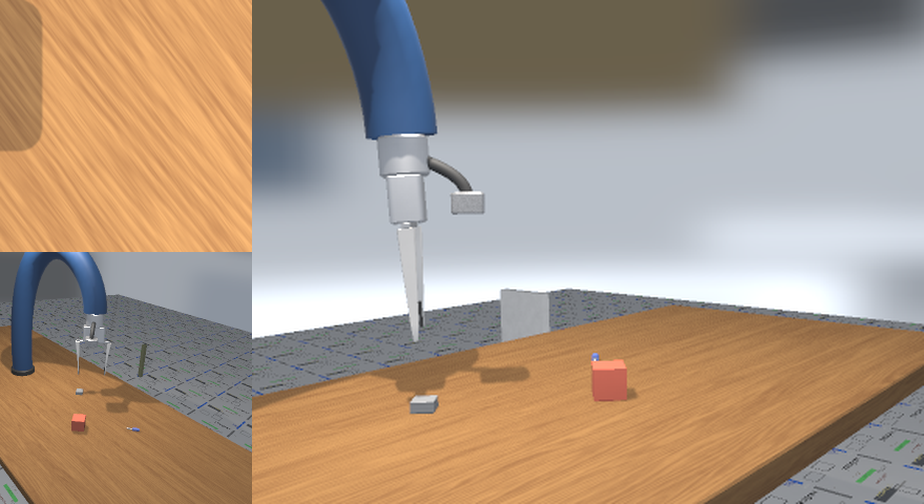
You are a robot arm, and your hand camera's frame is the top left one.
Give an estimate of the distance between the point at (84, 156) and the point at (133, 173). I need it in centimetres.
1.9

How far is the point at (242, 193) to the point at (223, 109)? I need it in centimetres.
3.2

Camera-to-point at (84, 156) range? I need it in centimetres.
20.9

